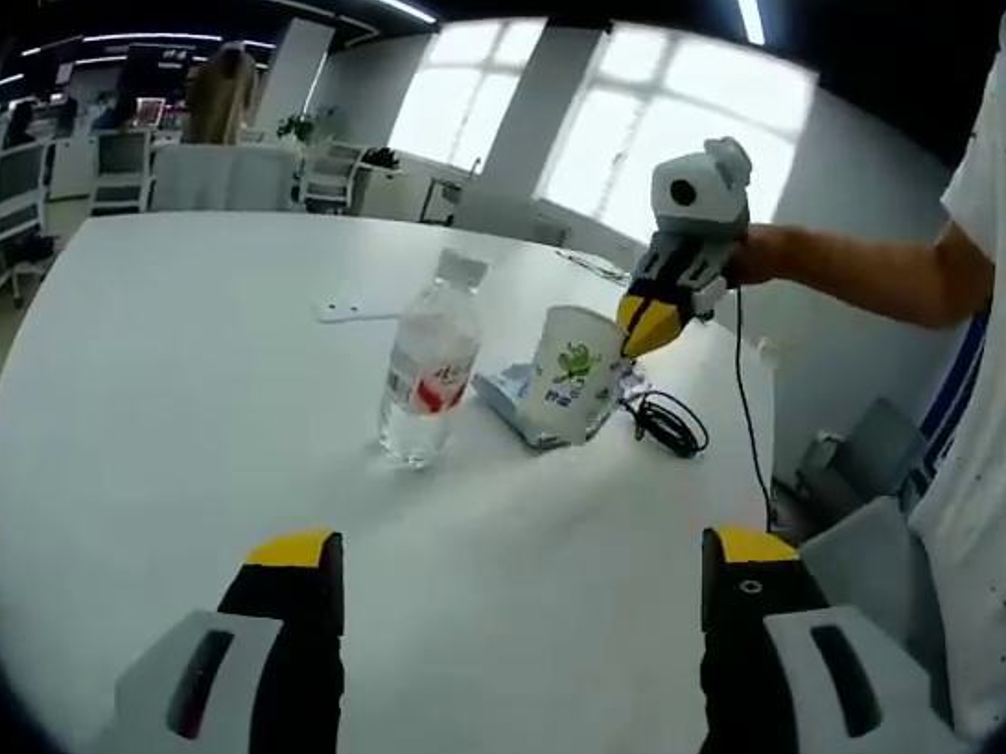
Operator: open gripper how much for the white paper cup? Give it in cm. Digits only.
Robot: 6.1
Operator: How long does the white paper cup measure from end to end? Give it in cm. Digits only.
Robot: 8.6
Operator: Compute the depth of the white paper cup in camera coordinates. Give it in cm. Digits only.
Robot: 25.0
